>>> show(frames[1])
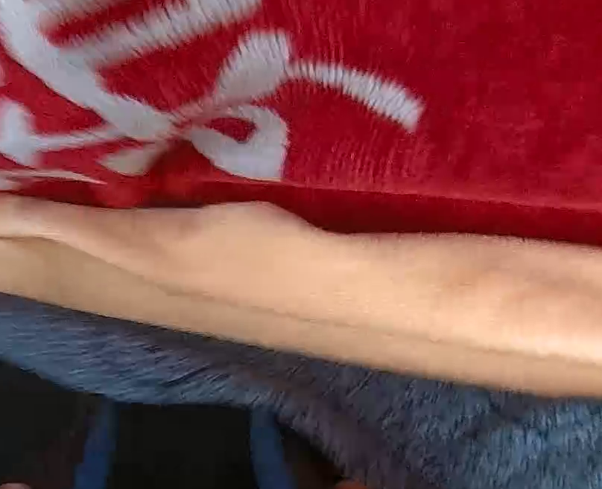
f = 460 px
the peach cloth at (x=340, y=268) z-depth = 13.3 cm
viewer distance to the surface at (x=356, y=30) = 7.8 cm
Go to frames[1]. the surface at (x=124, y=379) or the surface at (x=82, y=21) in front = the surface at (x=82, y=21)
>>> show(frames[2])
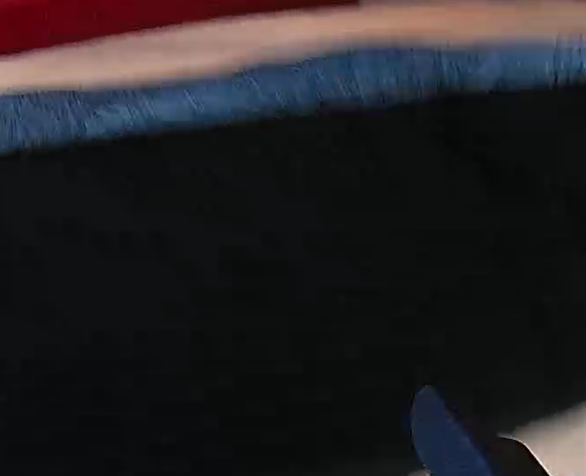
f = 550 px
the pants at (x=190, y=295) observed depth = 18.8 cm
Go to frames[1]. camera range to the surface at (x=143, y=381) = 13.5 cm
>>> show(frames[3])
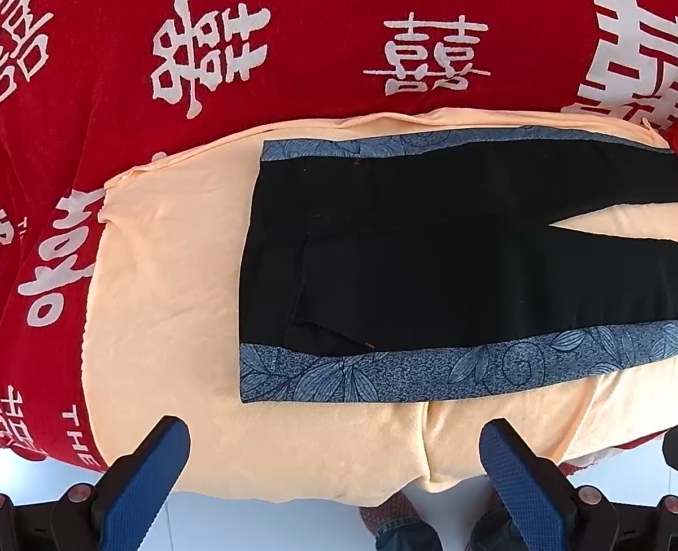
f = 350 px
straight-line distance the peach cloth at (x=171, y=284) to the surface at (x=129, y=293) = 6.8 cm
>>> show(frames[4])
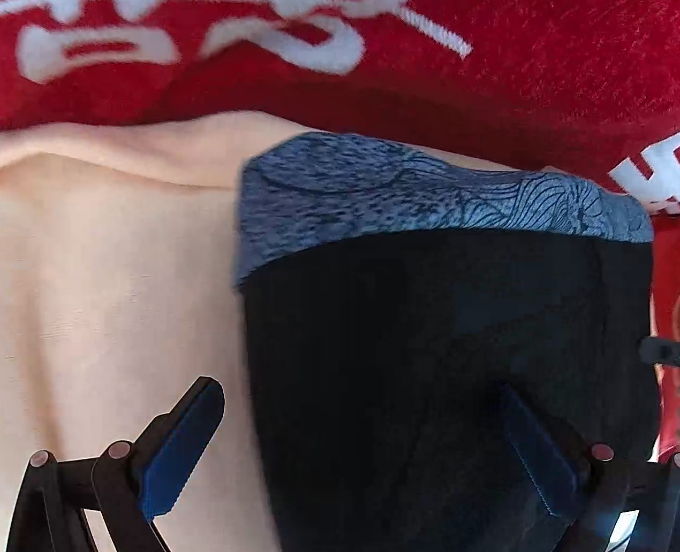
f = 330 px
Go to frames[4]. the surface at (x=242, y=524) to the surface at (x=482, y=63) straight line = 21.0 cm
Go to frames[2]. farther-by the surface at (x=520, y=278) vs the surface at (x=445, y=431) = 10.2 cm
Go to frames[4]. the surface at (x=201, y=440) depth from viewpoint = 8.8 cm
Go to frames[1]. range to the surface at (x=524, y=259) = 12.3 cm
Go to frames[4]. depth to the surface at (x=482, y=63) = 9.8 cm
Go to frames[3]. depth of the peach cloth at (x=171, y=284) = 39.8 cm
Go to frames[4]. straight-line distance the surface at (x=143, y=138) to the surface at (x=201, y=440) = 11.4 cm
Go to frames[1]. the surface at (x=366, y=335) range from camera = 13.4 cm
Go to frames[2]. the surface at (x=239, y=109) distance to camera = 21.7 cm
